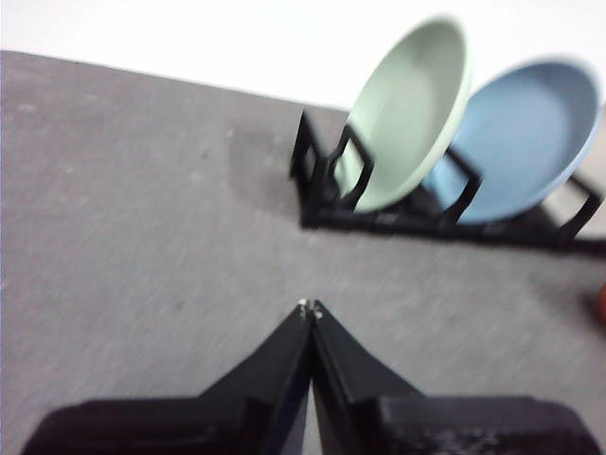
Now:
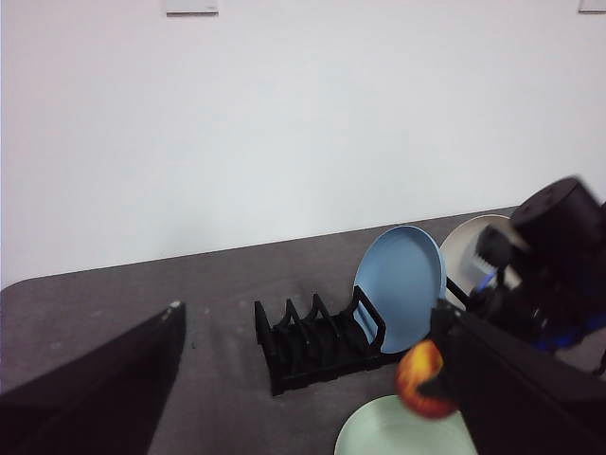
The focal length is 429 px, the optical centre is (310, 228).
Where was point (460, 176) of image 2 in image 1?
hidden
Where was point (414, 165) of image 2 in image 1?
[522, 56]
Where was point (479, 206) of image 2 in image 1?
hidden
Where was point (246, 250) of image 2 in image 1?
[290, 102]
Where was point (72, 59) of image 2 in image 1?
out of view
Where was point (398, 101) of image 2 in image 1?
out of view
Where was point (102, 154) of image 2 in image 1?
out of view
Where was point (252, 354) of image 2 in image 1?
[280, 185]
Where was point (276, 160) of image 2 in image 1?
out of view
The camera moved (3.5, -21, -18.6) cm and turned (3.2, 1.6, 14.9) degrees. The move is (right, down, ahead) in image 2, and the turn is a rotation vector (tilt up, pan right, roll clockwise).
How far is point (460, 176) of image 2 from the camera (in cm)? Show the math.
Same point in image 1: hidden, so can't triangulate
Depth by eye ≈ 105.7 cm
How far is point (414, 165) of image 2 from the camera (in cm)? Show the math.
Same point in image 1: (522, 56)
Lens distortion: small
Without the rotation = (522, 56) rotated by (-3.2, -1.6, -14.9) degrees = (456, 40)
Disparity in y = 40 − 165 = -125 px
Pixels from centre = 40 − 228 = -188 px
Depth = (focal length × move down − pixels from centre × move ahead) / disparity = (429 × (-21) − (-188) × (-18.6)) / (-125) = (-9009 − 3496.8) / (-125) = -12505.8 / (-125) = 100.0 cm
